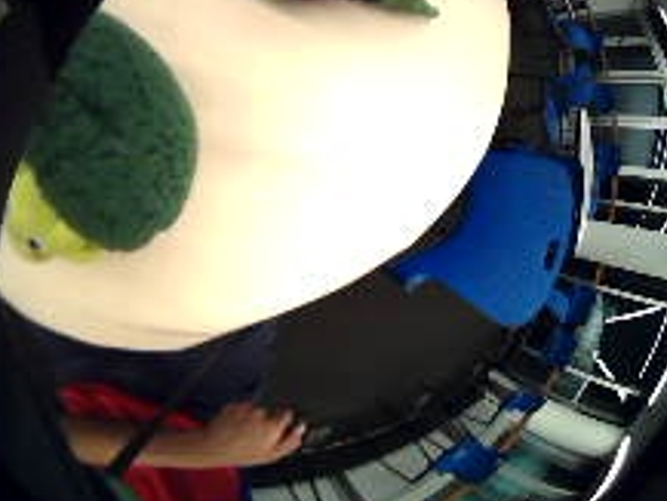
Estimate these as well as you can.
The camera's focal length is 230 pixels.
Operator: Can you tell how far the point at column 373, row 130 is from the camera? Measure in cm. Number only.
Robot: 19.9
Operator: Compute the norm of the vector from the point at column 250, row 253 to the point at column 370, row 127. Measure in cm. Number only.
Robot: 15.7
Operator: Is the point at column 342, row 228 or the point at column 287, row 189 the nearer one?
Robot: point at column 287, row 189
